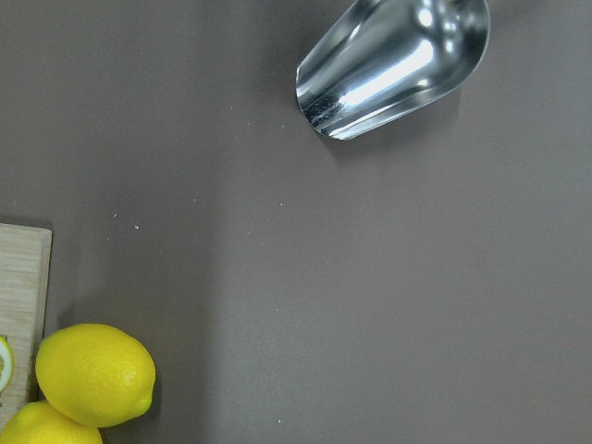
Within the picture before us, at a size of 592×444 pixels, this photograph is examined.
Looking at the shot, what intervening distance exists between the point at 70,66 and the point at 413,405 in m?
0.40

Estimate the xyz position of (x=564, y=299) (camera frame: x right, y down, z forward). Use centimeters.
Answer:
(22.5, 6.6, 35.9)

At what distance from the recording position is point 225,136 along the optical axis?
1.136ft

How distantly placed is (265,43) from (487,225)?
0.23 m

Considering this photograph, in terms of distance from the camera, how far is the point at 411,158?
0.35m

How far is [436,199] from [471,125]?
6.7cm

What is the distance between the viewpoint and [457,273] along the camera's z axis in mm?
355

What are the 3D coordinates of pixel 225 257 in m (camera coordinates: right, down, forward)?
(-0.059, 0.030, 0.350)

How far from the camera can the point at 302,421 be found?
1.171ft

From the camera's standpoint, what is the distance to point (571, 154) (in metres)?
0.35

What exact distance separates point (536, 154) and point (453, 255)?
0.355 ft

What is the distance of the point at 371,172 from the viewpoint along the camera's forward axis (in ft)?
1.15

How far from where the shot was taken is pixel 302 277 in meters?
0.35

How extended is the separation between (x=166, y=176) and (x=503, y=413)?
1.131 feet

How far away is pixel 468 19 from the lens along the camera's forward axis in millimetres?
310

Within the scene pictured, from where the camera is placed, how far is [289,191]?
34.9cm

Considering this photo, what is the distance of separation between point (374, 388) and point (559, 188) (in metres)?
0.23

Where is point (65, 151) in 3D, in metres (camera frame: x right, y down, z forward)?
(-0.186, -0.056, 0.343)
